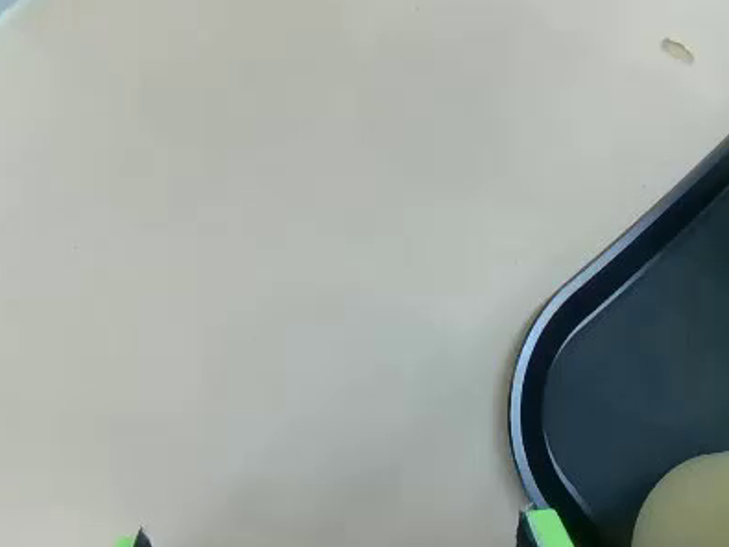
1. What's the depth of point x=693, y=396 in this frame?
23.4 centimetres
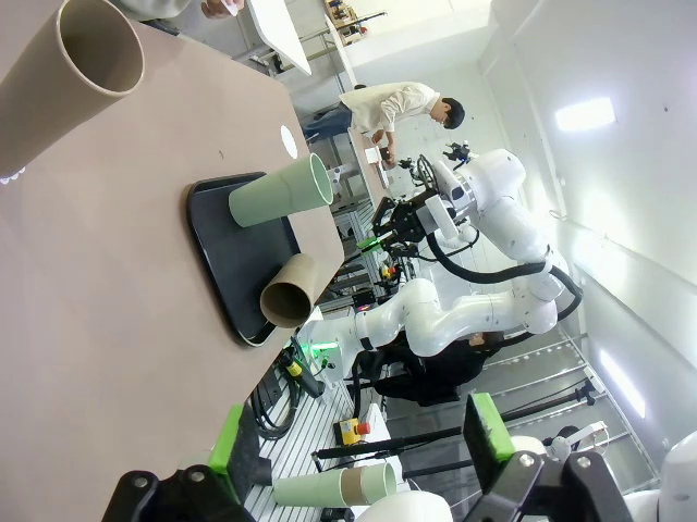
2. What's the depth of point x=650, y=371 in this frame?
239.2 centimetres
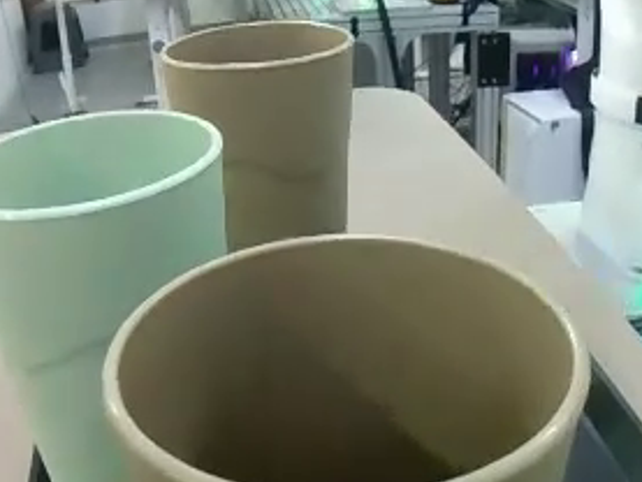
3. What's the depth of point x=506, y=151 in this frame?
225.7 centimetres
